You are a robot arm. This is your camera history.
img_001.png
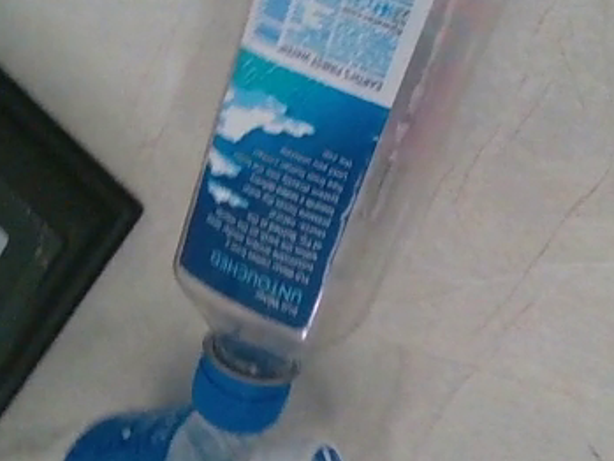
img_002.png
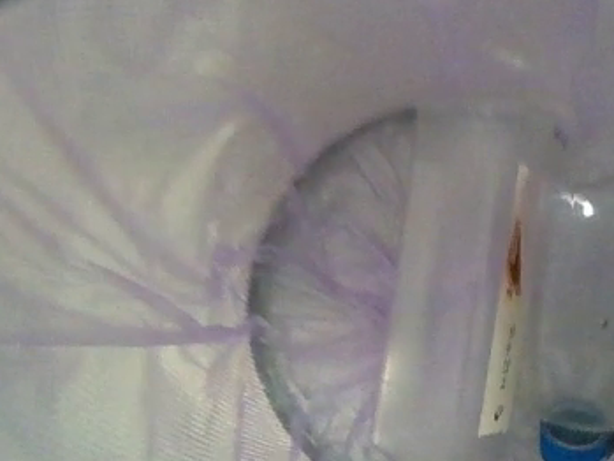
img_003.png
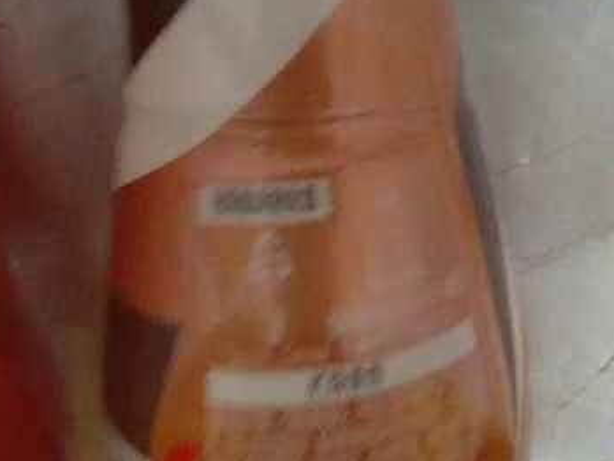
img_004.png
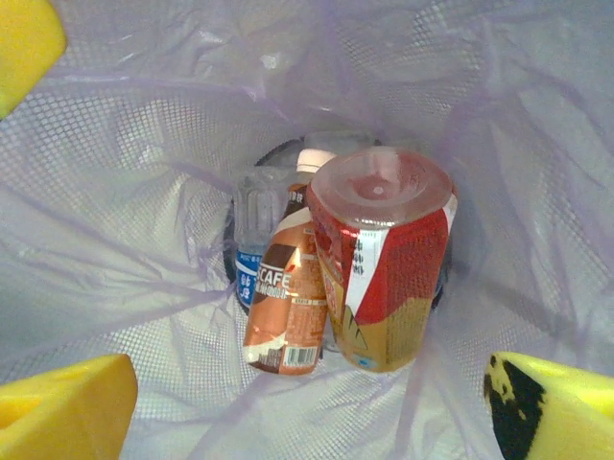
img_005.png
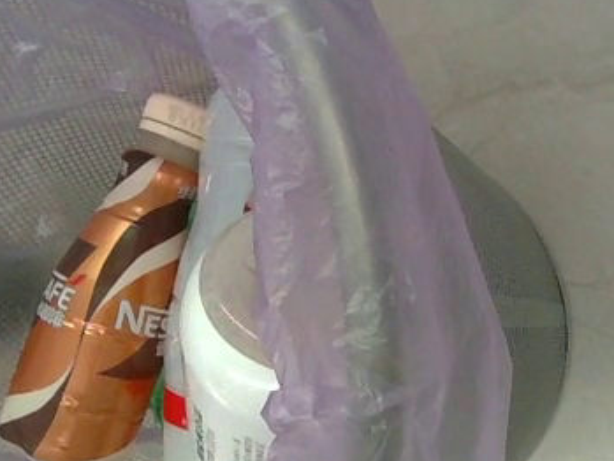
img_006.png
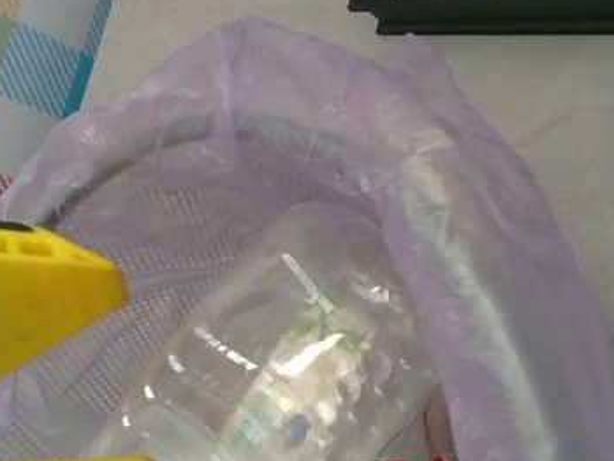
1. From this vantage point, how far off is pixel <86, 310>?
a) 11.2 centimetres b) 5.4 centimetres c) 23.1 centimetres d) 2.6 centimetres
c)
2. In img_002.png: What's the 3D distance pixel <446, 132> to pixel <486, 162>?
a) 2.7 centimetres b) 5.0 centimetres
a)
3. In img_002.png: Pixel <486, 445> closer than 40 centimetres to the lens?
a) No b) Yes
b)
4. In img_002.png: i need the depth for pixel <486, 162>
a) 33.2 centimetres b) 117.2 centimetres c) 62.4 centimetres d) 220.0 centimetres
a)
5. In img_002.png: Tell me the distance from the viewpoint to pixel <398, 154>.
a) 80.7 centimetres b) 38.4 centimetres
b)
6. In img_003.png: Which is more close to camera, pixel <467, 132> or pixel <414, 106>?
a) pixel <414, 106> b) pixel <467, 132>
a)
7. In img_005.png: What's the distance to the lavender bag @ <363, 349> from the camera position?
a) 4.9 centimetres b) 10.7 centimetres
b)
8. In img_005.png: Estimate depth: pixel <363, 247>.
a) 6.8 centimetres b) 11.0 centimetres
b)
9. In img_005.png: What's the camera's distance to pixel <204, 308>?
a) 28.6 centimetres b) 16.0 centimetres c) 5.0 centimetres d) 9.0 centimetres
b)
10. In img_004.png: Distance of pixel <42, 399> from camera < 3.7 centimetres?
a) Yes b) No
b)
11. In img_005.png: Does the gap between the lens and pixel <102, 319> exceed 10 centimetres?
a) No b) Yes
b)
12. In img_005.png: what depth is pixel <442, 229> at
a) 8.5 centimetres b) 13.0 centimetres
b)
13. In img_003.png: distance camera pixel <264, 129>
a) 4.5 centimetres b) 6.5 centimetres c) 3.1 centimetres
b)
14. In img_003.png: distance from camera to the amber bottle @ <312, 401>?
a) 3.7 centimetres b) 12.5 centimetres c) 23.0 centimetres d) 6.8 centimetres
d)
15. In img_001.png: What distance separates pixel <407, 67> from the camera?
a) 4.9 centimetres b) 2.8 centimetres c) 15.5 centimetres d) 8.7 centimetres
c)
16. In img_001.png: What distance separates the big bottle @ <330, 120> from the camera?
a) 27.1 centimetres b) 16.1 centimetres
b)
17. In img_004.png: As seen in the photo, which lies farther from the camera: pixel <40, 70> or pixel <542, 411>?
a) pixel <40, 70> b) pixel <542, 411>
a)
